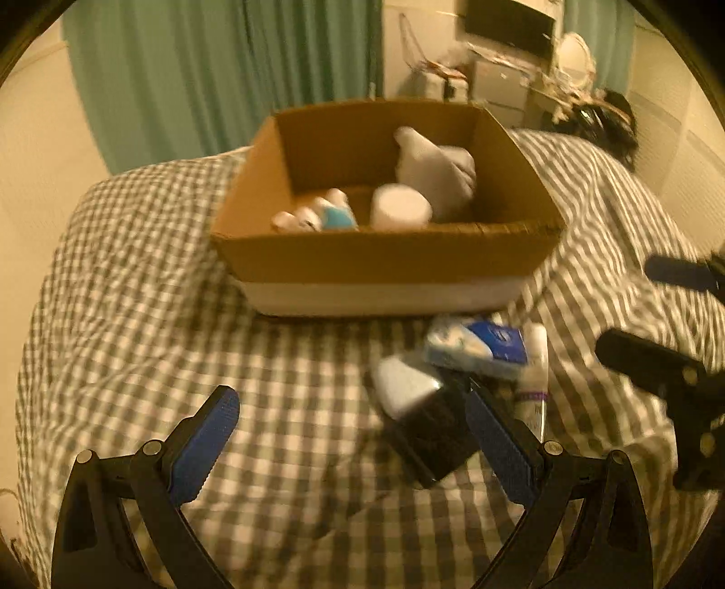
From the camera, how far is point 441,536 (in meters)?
0.11

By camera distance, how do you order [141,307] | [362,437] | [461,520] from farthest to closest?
[141,307] > [362,437] > [461,520]

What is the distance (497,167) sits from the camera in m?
0.20

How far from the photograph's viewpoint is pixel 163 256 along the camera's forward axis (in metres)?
0.25

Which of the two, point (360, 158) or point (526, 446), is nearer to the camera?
point (526, 446)

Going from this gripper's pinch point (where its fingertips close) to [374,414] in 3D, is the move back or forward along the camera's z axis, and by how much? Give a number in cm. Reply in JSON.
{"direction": "forward", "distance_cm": 5.5}

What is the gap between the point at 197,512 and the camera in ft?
0.37

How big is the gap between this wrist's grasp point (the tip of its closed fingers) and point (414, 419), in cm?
6.3

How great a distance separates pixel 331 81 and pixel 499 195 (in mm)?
2079

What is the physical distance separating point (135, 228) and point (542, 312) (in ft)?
1.53

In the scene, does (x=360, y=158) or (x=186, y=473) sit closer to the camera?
(x=186, y=473)

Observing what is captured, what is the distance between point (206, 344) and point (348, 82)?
7.153ft

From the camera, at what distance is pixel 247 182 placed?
0.599ft

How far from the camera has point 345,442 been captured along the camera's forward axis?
0.571 ft

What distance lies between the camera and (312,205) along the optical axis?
225mm

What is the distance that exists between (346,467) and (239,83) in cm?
196.4

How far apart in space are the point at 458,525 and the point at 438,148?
266 millimetres

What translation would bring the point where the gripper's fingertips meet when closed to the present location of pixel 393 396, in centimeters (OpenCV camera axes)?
(2.7, 2.3, 5.0)

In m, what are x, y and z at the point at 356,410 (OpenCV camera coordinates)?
(0.003, 0.069, 0.186)

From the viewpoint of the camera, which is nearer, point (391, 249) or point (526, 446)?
point (526, 446)

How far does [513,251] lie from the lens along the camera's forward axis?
0.459 ft

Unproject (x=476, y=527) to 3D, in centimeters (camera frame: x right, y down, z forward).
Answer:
(7.0, 12.3, 11.1)

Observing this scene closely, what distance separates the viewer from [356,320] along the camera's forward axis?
226 millimetres

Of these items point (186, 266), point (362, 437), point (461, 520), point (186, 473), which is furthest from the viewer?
point (186, 266)

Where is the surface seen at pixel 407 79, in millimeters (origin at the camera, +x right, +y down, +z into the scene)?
(391, -1660, 1468)

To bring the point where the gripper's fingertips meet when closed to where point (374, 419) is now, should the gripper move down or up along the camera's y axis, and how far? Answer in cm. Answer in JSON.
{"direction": "down", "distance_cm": 4.1}

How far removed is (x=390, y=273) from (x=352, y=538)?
15.2 cm
